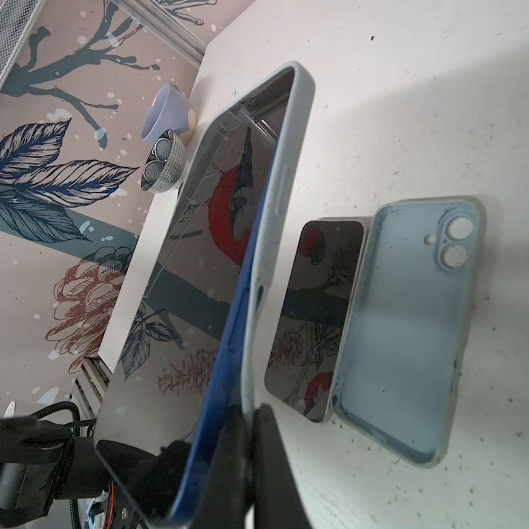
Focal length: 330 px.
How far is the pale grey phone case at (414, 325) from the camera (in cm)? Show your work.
Actual size ≈ 7.7 cm
Edges: (348, 313), (466, 335)
Size in pixels = √((466 - 348)² + (335 - 313)²) = 120 px
Depth = focal length · actual size / size in pixels = 330 · 7.7 / 120 = 21.2 cm
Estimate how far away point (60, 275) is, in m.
0.692
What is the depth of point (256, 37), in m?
0.592
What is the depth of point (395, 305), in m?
0.230
